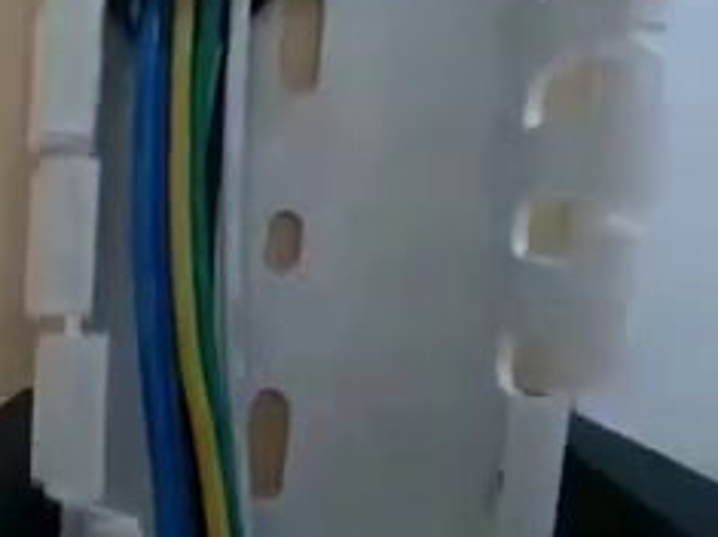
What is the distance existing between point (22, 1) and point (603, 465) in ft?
0.227

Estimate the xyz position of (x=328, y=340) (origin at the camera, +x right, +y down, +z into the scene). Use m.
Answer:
(-0.004, 0.008, 0.114)

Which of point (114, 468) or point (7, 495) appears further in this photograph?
point (114, 468)

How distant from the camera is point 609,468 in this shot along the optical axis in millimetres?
86

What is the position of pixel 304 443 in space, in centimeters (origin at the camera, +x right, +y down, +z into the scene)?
(-0.7, 2.0, 11.4)

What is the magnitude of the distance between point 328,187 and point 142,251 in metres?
0.024

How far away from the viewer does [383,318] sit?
115mm

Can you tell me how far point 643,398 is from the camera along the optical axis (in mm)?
119

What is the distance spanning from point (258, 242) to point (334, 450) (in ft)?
0.083

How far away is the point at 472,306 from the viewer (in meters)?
0.117

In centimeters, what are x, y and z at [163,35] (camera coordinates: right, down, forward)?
(-2.0, -2.4, 10.0)

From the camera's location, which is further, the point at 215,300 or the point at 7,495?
the point at 215,300

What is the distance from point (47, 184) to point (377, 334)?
0.041 metres

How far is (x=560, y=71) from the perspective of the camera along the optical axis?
116 millimetres

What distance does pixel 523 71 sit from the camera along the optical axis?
0.116m

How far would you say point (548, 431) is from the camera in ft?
0.317

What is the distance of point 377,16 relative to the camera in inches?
4.41

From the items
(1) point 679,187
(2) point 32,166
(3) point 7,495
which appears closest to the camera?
(3) point 7,495

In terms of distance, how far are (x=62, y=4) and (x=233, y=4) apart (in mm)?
18

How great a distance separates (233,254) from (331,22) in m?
0.028

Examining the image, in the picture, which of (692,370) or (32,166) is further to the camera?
(692,370)

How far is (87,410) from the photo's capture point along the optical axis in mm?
88

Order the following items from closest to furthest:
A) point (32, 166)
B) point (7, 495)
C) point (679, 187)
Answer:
point (7, 495) → point (32, 166) → point (679, 187)
